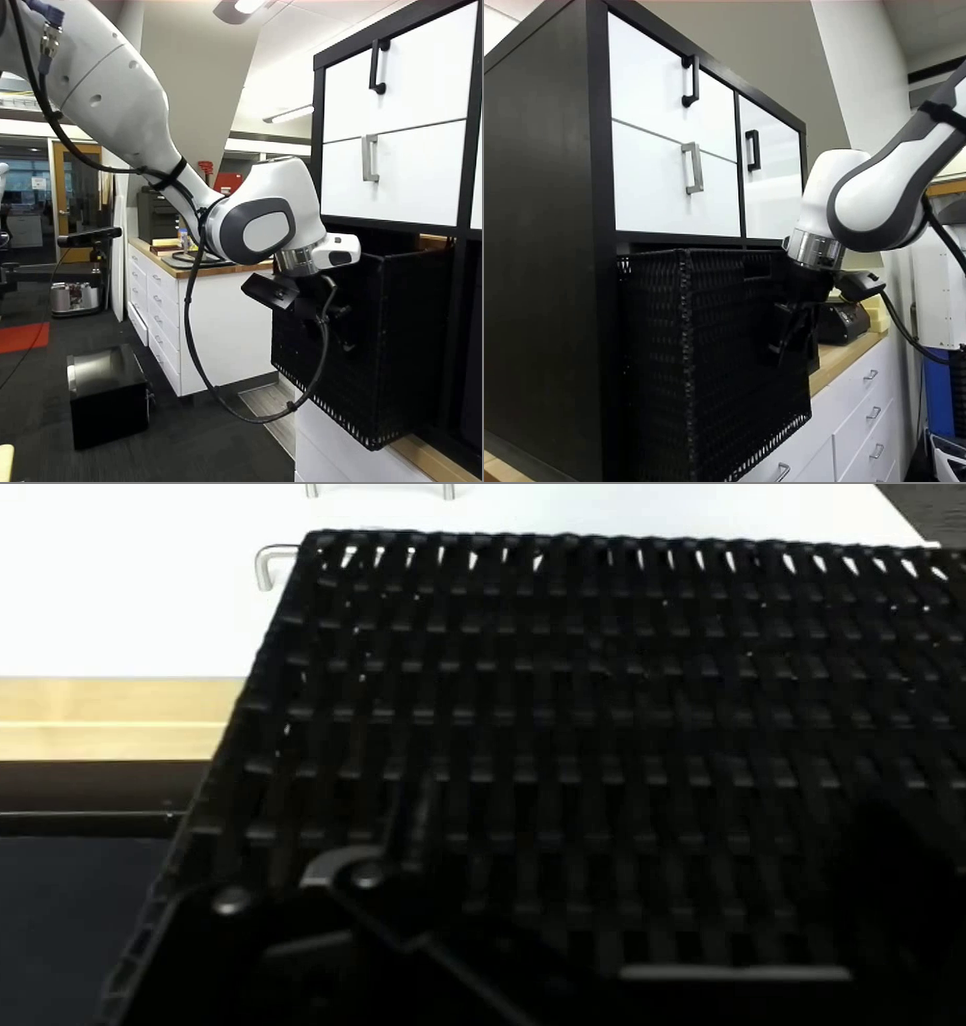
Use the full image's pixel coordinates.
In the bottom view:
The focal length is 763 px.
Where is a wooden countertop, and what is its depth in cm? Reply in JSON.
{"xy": [43, 714], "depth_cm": 38.5}
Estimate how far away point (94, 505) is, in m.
0.555
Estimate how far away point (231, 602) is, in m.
0.455
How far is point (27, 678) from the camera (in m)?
0.380
